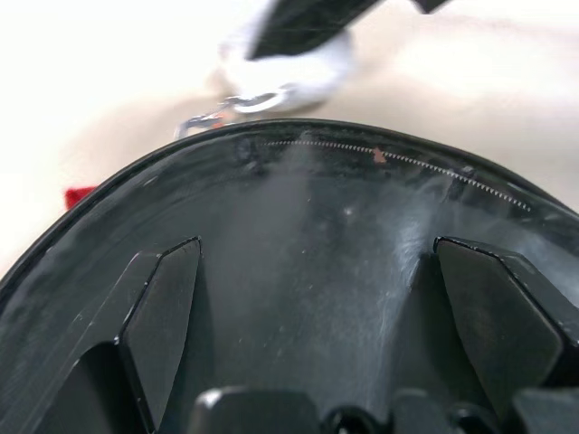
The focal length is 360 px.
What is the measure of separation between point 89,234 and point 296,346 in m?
0.069

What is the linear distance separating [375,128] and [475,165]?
0.036 meters

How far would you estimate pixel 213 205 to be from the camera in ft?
0.378

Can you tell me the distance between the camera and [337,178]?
4.89 inches

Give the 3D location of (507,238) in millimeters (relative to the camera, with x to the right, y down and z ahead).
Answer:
(69, 6, 113)

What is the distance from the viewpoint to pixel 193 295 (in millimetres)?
99

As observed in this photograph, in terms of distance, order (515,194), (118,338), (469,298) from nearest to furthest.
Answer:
(118,338) → (469,298) → (515,194)

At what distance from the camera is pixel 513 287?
0.069 metres

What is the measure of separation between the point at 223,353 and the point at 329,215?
0.052 metres

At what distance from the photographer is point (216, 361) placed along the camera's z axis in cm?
9.1

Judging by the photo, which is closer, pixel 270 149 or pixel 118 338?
pixel 118 338

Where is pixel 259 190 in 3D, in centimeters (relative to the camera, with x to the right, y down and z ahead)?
(-1.0, -0.9, 11.9)

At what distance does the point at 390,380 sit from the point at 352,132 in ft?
0.271

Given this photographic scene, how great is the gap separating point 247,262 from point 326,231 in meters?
0.026

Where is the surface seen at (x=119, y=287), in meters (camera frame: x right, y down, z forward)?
(-0.032, 0.013, 0.068)

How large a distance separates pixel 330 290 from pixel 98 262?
0.067m

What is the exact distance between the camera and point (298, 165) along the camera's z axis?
12.6 centimetres

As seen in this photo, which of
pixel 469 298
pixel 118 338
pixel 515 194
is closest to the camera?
pixel 118 338

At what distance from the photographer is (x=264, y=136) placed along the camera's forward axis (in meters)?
0.131

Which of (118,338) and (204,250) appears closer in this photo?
(118,338)

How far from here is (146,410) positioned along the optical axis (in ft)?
0.211

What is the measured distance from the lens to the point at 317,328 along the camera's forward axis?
0.308ft
